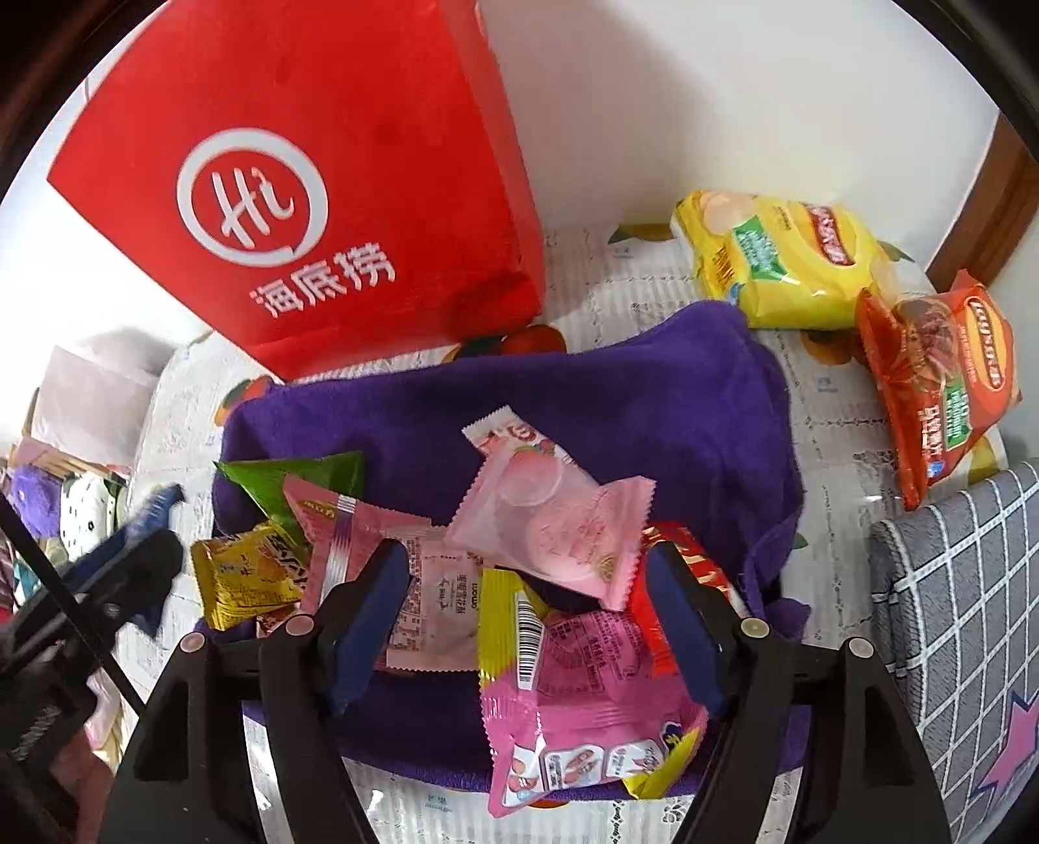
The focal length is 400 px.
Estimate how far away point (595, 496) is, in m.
0.16
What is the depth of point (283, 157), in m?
0.11
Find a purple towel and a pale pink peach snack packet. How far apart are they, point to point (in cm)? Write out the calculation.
Purple towel: at (687, 406), depth ≈ 19.2 cm
Pale pink peach snack packet: at (532, 511), depth ≈ 15.9 cm
Offset across the image ≈ 9.1 cm
Depth offset = 19.2 - 15.9 = 3.3 cm
Distance = √(offset across the image² + depth offset²) = √(9.1² + 3.3²) = 9.7 cm
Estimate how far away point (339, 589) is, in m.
0.09
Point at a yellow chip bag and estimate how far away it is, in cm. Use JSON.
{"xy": [795, 265], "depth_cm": 18.3}
